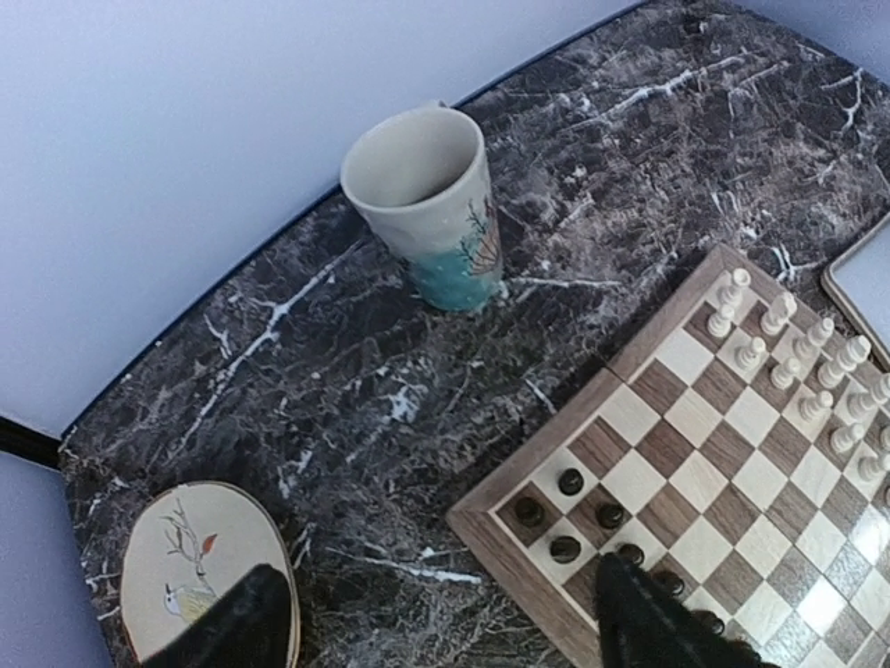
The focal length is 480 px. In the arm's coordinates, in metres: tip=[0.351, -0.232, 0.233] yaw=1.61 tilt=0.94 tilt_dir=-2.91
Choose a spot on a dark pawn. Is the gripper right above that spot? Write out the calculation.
Dark pawn: at (570, 483)
Where the gripper would land: (524, 575)
Gap right in the image ≈ 0.031 m
Gap up in the image ≈ 0.053 m
Image right, in the arm's axes = (cos(yaw), sin(yaw)) = (cos(1.61), sin(1.61)) = (-0.039, 0.999)
Image up, in the arm's axes = (-sin(yaw), cos(yaw)) = (-0.999, -0.039)
Move = gap right × image right + gap up × image up = 0.031 × (-0.039, 0.999) + 0.053 × (-0.999, -0.039) = (-0.054, 0.029) m
Target = tip + move = (0.351, -0.232) + (-0.054, 0.029) = (0.297, -0.203) m
Distance to move = √((-0.054)² + 0.029²) = 0.061 m
Lined up (within 0.02 m)? 0.061 ≥ 0.02, so no
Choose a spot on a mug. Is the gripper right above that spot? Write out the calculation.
Mug: at (415, 177)
Where the gripper would land: (524, 575)
Gap right in the image ≈ -0.048 m
Gap up in the image ≈ 0.261 m
Image right, in the arm's axes = (cos(yaw), sin(yaw)) = (cos(1.61), sin(1.61)) = (-0.039, 0.999)
Image up, in the arm's axes = (-sin(yaw), cos(yaw)) = (-0.999, -0.039)
Move = gap right × image right + gap up × image up = -0.048 × (-0.039, 0.999) + 0.261 × (-0.999, -0.039) = (-0.259, -0.058) m
Target = tip + move = (0.351, -0.232) + (-0.259, -0.058) = (0.092, -0.290) m
Distance to move = √((-0.259)² + (-0.058)²) = 0.265 m
Lined up (within 0.02 m)? 0.265 ≥ 0.02, so no
